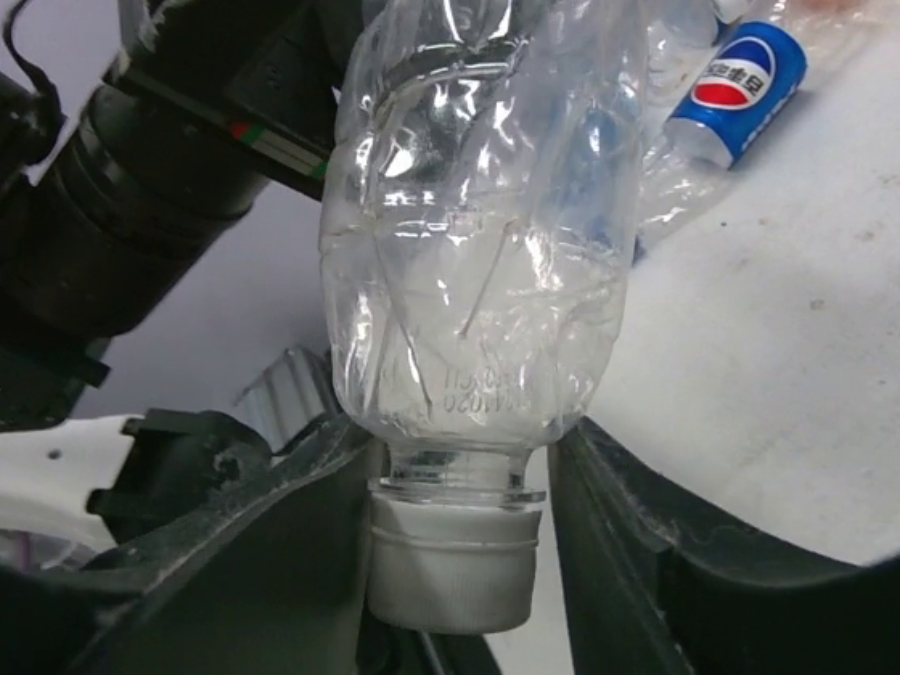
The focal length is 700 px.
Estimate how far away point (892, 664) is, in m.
0.04
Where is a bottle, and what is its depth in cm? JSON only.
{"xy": [476, 237], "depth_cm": 11.4}
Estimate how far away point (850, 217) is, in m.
0.37
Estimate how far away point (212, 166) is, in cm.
19.5
